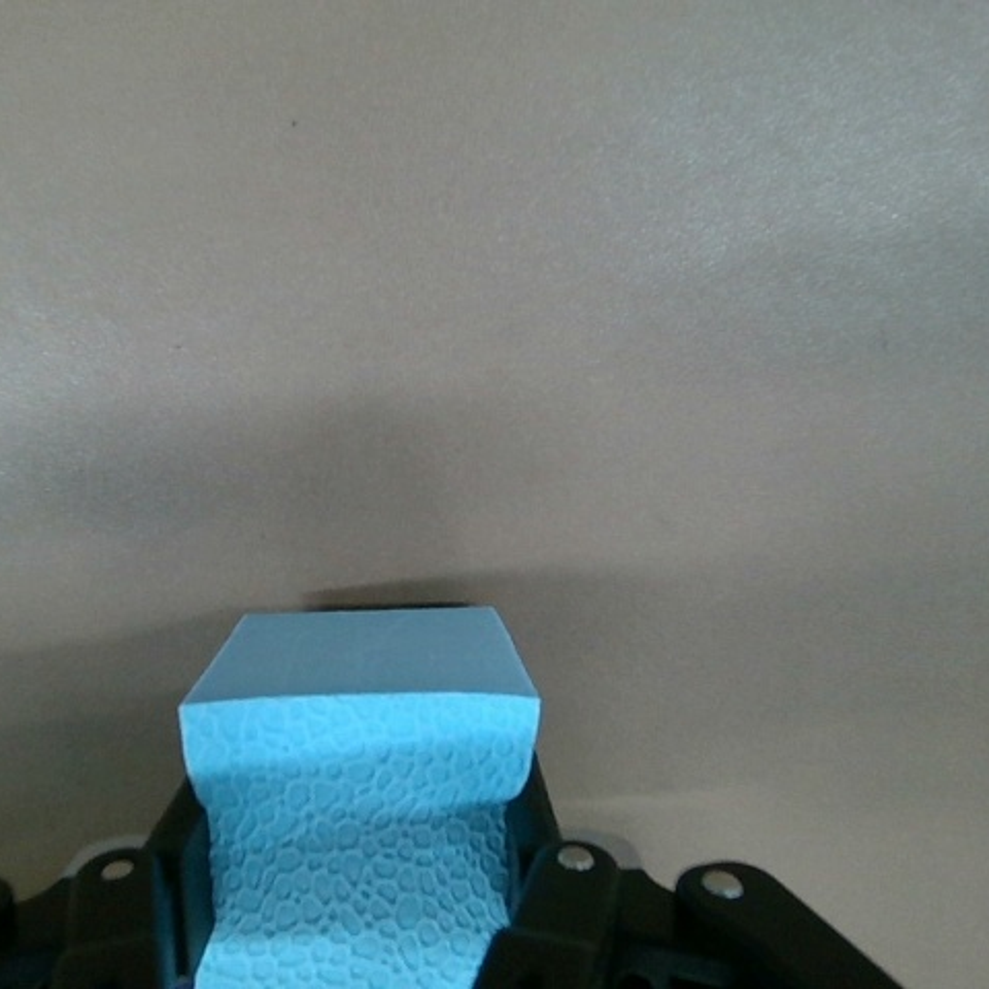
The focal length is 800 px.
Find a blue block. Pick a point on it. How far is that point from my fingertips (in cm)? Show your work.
Where the fingertips would meet: at (366, 788), depth ≈ 16.4 cm
Blue block: at (357, 742), depth ≈ 13.1 cm
Ahead = object depth − fingertip depth = 13.1 − 16.4 = -3.3 cm
Right of the fingertips ≈ 0.1 cm
Down from the fingertips ≈ -1.9 cm
Straight-line distance = √(ahead² + right² + down²) = √((-3.3)² + 0.1² + (-1.9)²) = 3.8 cm
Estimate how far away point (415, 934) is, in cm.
13.1
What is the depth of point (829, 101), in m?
0.171
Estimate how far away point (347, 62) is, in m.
0.176
